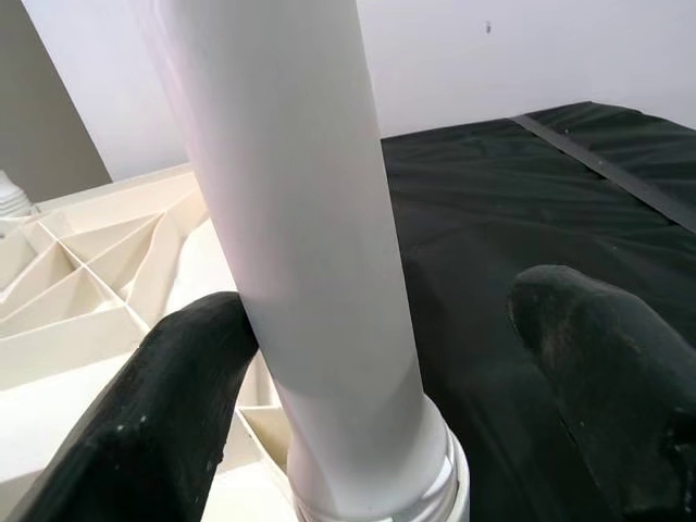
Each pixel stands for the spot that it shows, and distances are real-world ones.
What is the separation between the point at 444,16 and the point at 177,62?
1.541 ft

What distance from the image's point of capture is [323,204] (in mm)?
76

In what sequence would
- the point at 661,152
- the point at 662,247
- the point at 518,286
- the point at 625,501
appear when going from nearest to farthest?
1. the point at 625,501
2. the point at 518,286
3. the point at 662,247
4. the point at 661,152

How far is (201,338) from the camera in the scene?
0.245ft

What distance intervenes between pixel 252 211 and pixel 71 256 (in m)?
0.342

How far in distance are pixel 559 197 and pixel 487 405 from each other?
240 mm

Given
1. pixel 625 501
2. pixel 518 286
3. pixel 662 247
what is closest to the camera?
pixel 625 501

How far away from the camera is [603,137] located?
1.512 feet

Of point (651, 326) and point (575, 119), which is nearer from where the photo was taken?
point (651, 326)

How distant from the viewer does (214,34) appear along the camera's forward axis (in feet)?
0.213

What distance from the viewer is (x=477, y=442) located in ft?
0.577

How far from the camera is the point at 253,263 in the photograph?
8.1 cm

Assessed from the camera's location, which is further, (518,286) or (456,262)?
(456,262)

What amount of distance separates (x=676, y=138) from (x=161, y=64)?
51.5 cm

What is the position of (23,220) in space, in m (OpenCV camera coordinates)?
(-0.322, -0.036, 0.435)

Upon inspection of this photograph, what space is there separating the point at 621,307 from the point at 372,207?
0.146ft

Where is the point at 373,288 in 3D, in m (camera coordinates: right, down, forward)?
(0.005, 0.006, 0.086)

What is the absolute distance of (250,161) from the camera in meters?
0.072

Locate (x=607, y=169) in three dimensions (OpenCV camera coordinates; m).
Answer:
(0.239, -0.080, 0.403)

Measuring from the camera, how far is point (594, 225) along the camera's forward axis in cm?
32.4

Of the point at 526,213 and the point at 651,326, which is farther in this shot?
the point at 526,213

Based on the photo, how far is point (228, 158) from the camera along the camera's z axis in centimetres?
7.3

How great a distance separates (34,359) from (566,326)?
0.884 feet
